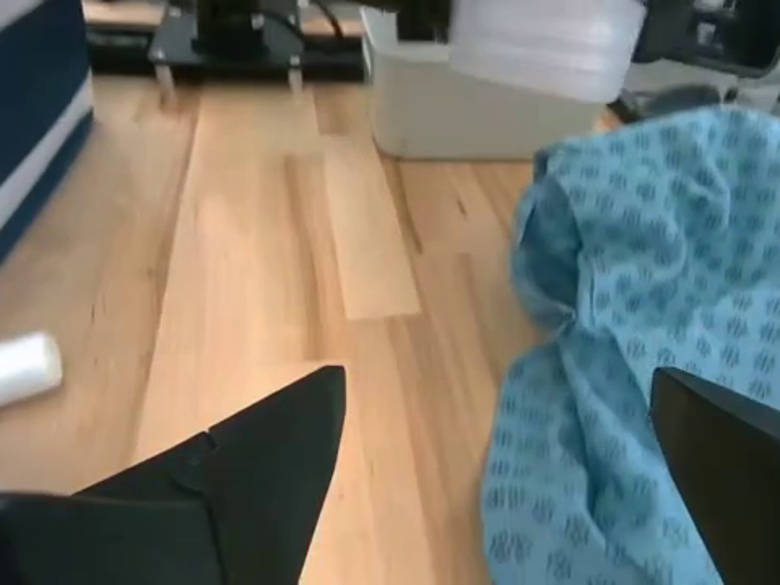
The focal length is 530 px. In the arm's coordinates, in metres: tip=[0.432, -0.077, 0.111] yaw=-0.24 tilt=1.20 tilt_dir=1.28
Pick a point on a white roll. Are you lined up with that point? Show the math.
White roll: pixel (4, 372)
Going straight down, the gripper lands: below the picture
Gap right in the picture ≈ -0.182 m
Gap up in the picture ≈ 0.067 m
Picture right, in the arm's axes = (cos(yaw), sin(yaw)) = (cos(-0.24), sin(-0.24)) = (0.971, -0.238)
Picture up, in the arm's axes = (-sin(yaw), cos(yaw)) = (0.238, 0.971)
Move = gap right × picture right + gap up × picture up = -0.182 × (0.971, -0.238) + 0.067 × (0.238, 0.971) = (-0.161, 0.108) m
Target = tip + move = (0.432, -0.077) + (-0.161, 0.108) = (0.271, 0.031) m
Length of the move = √((-0.161)² + 0.108²) = 0.194 m
Lined up (within 0.02 m)? 0.194 ≥ 0.02, so no
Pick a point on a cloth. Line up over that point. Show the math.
Cloth: pixel (748, 251)
Going straight down, the gripper lands: below the picture
Gap right in the picture ≈ 0.164 m
Gap up in the picture ≈ 0.168 m
Picture right, in the arm's axes = (cos(yaw), sin(yaw)) = (cos(-0.24), sin(-0.24)) = (0.971, -0.238)
Picture up, in the arm's axes = (-sin(yaw), cos(yaw)) = (0.238, 0.971)
Move = gap right × picture right + gap up × picture up = 0.164 × (0.971, -0.238) + 0.168 × (0.238, 0.971) = (0.199, 0.124) m
Target = tip + move = (0.432, -0.077) + (0.199, 0.124) = (0.631, 0.047) m
Length of the move = √(0.199² + 0.124²) = 0.234 m
Lined up before moving (within 0.02 m)? 0.234 ≥ 0.02, so no
